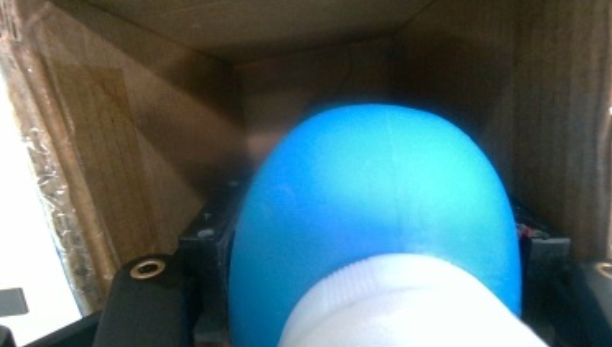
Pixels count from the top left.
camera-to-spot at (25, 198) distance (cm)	25
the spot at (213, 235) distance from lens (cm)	7
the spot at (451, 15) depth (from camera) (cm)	12
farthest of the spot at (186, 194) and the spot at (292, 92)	spot at (292, 92)
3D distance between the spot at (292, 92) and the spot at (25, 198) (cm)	20
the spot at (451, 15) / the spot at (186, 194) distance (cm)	10
